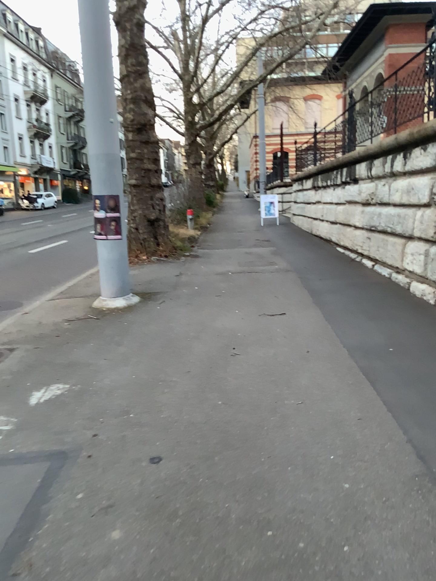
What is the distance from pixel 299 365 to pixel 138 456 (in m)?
1.70

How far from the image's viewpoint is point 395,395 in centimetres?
338

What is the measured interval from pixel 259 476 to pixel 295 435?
48 centimetres

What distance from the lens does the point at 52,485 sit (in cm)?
261

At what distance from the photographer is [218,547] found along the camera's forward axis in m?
2.10

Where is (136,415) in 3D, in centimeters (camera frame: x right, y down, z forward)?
(-56, 91, 334)

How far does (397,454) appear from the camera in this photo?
2688 millimetres

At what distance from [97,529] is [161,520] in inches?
11.7

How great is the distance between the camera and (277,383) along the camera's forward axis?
146 inches

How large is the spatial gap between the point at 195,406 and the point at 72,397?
3.25 ft

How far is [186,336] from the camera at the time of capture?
16.1 ft

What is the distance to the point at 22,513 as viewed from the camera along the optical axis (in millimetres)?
2398

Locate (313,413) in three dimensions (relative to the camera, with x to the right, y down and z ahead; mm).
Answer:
(647, 866, 3221)

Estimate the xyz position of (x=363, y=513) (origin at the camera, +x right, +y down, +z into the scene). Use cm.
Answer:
(68, 107, 224)

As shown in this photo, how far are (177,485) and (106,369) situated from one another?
6.04 ft

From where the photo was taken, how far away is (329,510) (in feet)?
7.43

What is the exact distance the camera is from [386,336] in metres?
4.56
